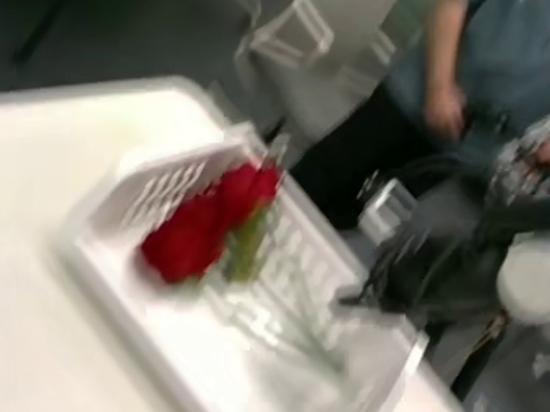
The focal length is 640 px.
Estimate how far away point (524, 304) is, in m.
0.554
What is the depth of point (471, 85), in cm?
165.2
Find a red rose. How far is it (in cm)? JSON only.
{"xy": [240, 192], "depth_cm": 76.1}
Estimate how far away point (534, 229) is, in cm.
57.9
